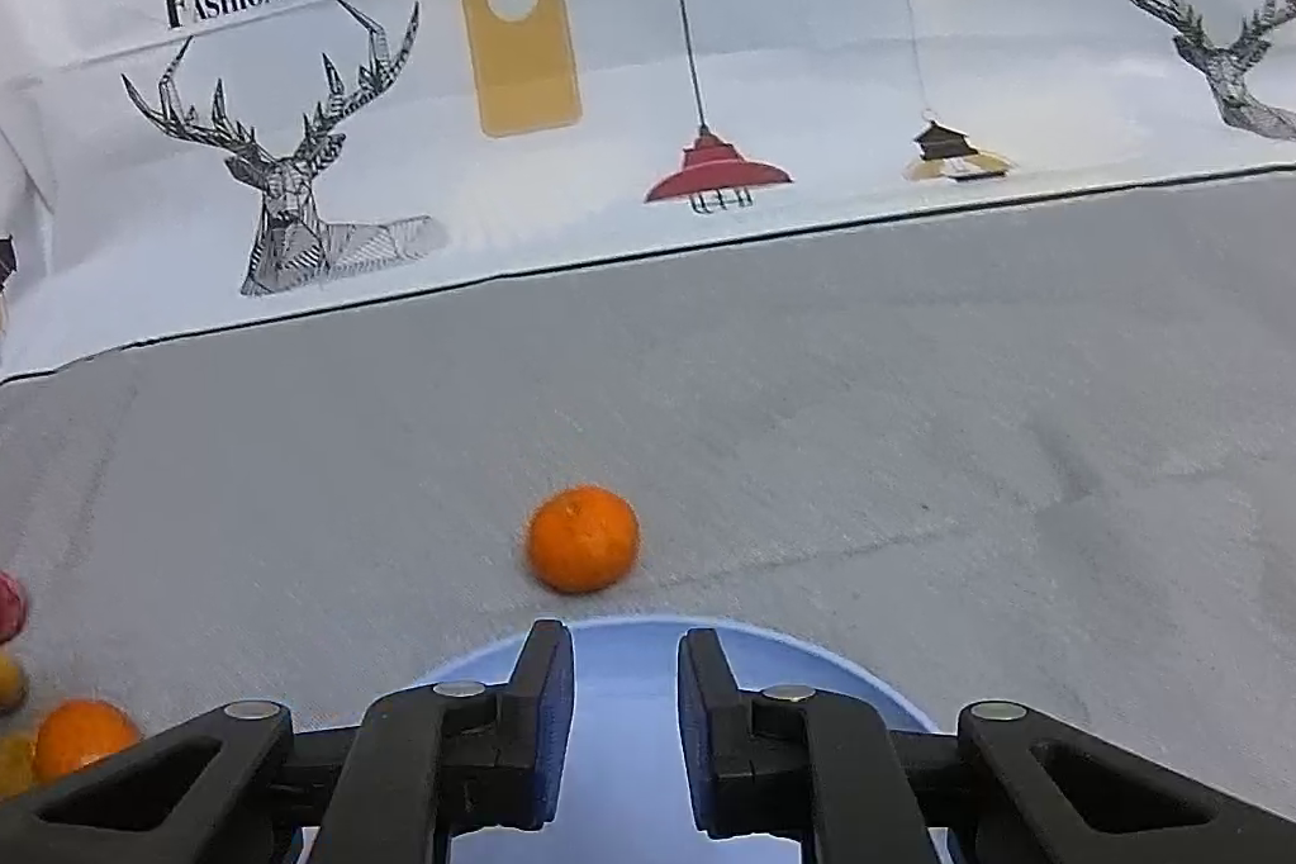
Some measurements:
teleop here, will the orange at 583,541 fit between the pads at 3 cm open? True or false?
False.

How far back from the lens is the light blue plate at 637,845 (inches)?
9.6 in.

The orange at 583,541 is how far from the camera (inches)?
12.3 in.

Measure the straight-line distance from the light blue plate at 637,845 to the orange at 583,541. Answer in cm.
10.5 cm.

